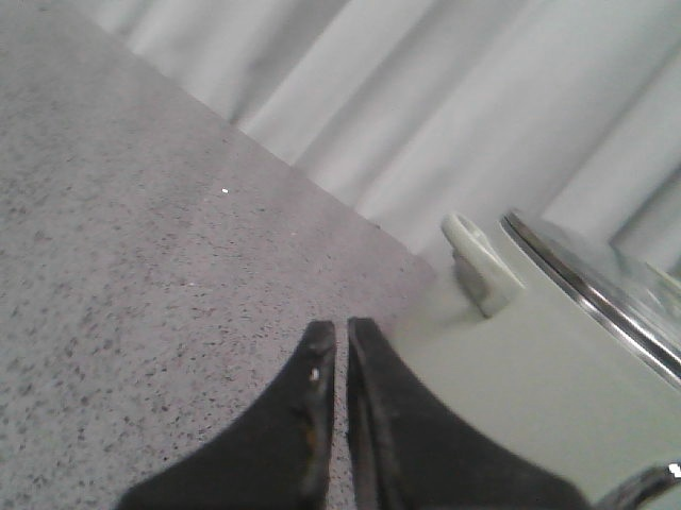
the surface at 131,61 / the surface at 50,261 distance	432 mm
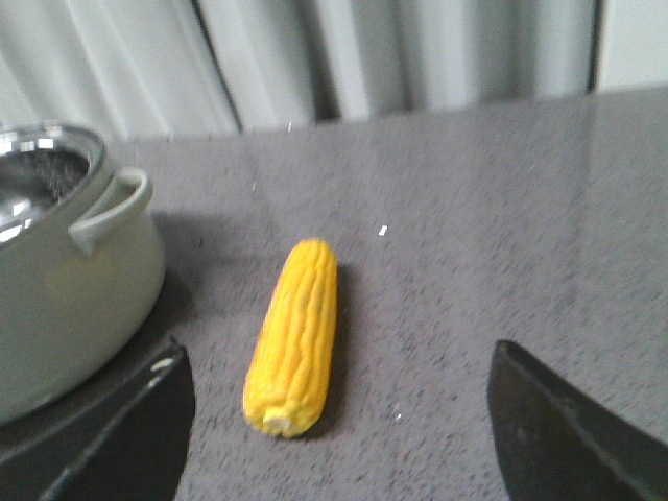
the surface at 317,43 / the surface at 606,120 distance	356 mm
